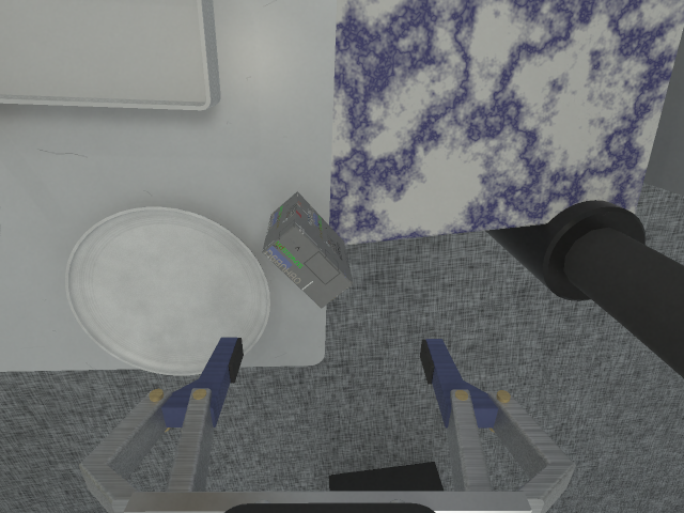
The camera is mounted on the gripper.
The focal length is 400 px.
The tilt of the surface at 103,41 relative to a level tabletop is 0°.
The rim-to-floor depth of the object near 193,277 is 0.9 cm.
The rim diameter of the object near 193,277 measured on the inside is 15.9 cm.
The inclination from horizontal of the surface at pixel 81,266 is 24°.
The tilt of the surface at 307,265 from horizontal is 0°.
